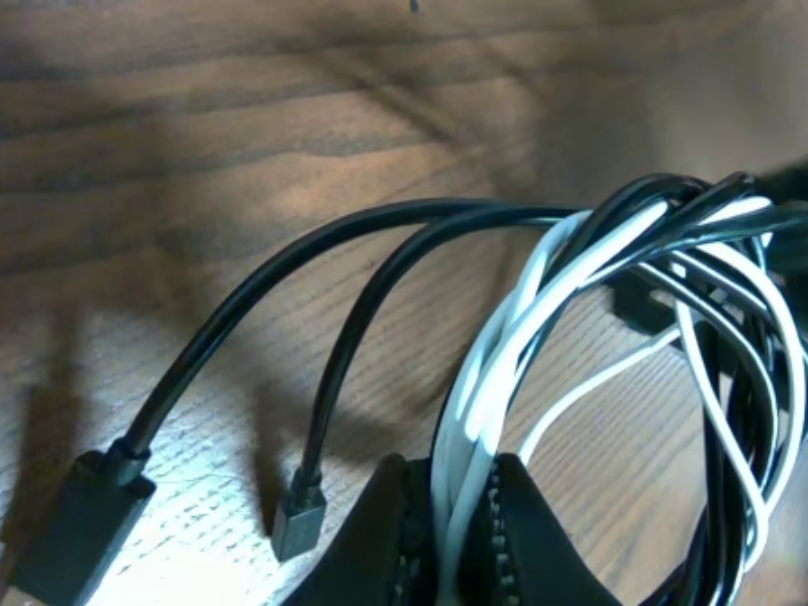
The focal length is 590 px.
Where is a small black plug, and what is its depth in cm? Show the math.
Location: (302, 504)
Edge pixels: (290, 558), (307, 482)
Size in the image = sqrt((307 - 290)**2 + (558 - 482)**2) = 78 px
Physical size ~ 2.1 cm
Depth = focal length * physical size / size in the image = 590 * 2.1 / 78 = 15.9 cm
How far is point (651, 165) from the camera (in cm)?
26.8
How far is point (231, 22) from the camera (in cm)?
14.4
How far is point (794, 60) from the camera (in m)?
0.38
